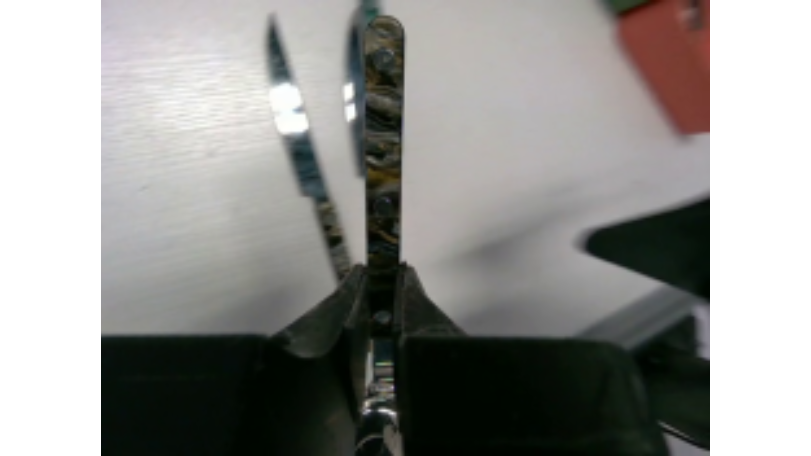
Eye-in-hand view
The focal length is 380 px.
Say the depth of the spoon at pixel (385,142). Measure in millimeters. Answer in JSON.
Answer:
{"value_mm": 119}
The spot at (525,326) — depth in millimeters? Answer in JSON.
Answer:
{"value_mm": 359}
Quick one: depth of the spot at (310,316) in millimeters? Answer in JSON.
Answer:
{"value_mm": 92}
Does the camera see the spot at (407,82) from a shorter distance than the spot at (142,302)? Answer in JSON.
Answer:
{"value": false}
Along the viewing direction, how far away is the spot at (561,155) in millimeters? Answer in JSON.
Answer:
{"value_mm": 359}
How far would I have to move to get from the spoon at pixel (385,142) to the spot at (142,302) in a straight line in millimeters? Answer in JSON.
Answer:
{"value_mm": 183}
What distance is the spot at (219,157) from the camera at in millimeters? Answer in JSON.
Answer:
{"value_mm": 222}
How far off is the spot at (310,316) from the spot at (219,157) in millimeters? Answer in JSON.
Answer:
{"value_mm": 169}
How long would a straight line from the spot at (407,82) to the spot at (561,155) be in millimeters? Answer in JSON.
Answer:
{"value_mm": 175}
